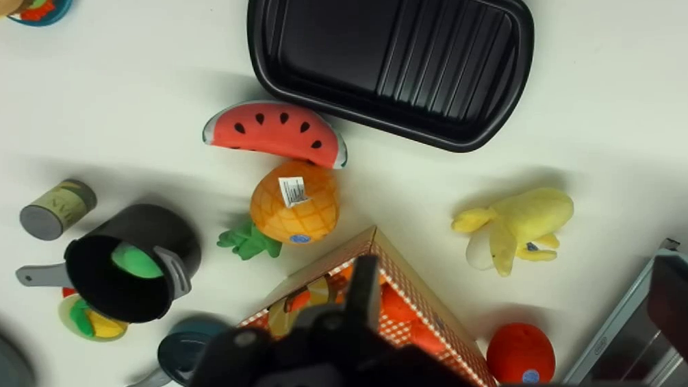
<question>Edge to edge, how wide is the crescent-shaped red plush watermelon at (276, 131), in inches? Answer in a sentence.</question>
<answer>The real width of the crescent-shaped red plush watermelon at (276, 131) is roughly 2.0 inches.</answer>
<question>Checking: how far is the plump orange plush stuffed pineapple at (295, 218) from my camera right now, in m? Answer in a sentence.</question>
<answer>Relative to the camera, the plump orange plush stuffed pineapple at (295, 218) sits at a depth of 0.474 metres.</answer>
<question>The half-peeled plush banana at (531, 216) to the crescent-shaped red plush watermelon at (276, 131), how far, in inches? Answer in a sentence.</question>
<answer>A string stretched from the half-peeled plush banana at (531, 216) to the crescent-shaped red plush watermelon at (276, 131) would measure 10.4 inches.</answer>
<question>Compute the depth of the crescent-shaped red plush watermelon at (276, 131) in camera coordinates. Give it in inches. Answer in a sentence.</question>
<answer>The range from the camera to the crescent-shaped red plush watermelon at (276, 131) is 18.8 inches.</answer>
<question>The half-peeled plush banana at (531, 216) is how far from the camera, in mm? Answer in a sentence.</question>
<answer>In camera coordinates, the half-peeled plush banana at (531, 216) has a depth of 511 millimetres.</answer>
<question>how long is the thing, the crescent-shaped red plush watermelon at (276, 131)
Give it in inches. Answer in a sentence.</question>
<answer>At full length, the crescent-shaped red plush watermelon at (276, 131) measures close to 4.8 inches.</answer>
